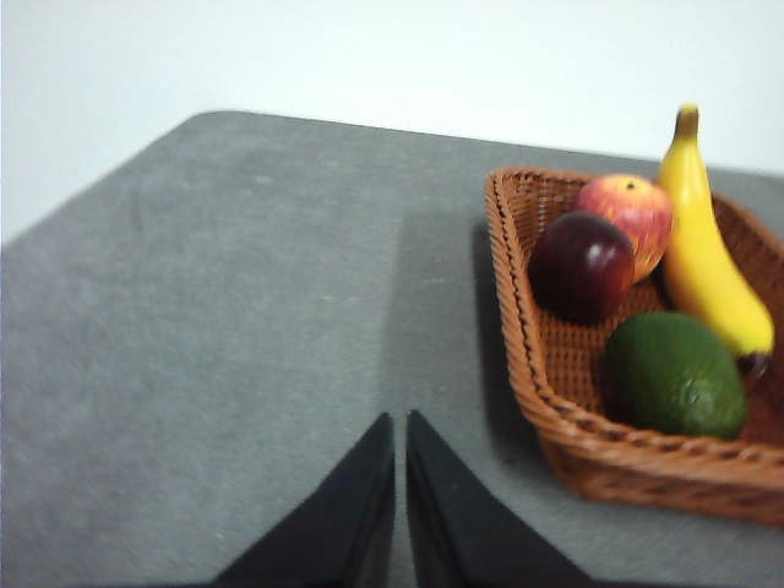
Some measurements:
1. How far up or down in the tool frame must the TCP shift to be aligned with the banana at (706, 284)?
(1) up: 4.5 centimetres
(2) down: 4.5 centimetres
2
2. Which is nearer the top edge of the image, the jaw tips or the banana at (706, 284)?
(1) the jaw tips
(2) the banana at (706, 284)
2
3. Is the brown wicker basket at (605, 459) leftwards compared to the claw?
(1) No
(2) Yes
1
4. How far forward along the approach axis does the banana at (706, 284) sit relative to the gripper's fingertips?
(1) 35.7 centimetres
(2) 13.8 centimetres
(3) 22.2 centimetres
3
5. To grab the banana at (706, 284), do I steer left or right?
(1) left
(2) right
2
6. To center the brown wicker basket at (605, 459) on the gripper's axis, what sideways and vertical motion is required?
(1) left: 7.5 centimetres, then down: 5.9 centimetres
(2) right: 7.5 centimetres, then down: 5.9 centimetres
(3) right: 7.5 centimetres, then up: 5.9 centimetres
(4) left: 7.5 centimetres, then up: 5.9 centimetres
2
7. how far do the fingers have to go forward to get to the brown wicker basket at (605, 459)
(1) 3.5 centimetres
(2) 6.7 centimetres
2
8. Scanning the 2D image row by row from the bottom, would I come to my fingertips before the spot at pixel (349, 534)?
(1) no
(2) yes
1
